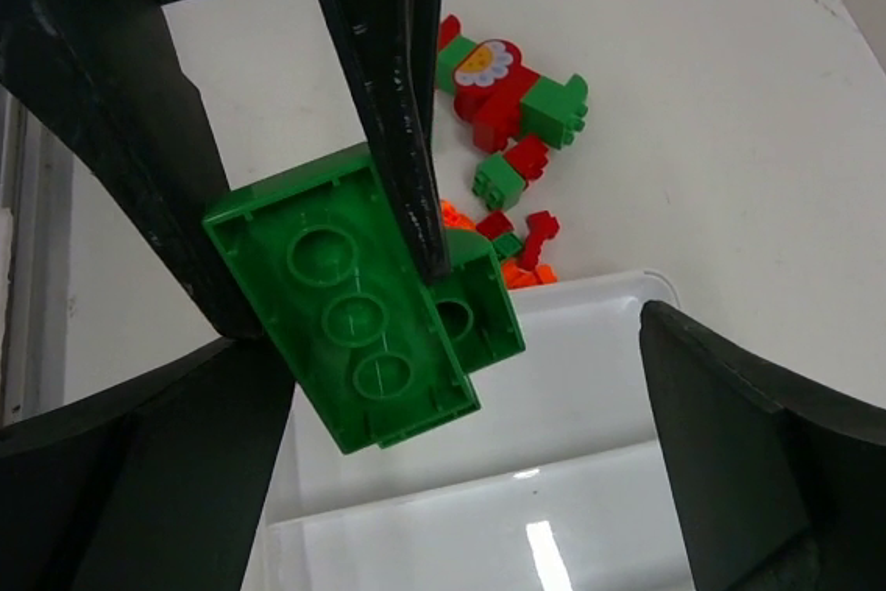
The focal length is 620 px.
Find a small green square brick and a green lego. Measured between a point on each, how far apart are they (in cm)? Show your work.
Small green square brick: pixel (552, 106), depth ≈ 44.1 cm
Green lego: pixel (499, 187), depth ≈ 43.0 cm
Offset across the image ≈ 7.0 cm
Depth offset = 44.1 - 43.0 = 1.1 cm
Distance = √(offset across the image² + depth offset²) = √(7.0² + 1.1²) = 7.1 cm
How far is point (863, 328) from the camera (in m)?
0.46
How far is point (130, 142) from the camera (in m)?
0.10
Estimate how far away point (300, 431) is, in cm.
36.7
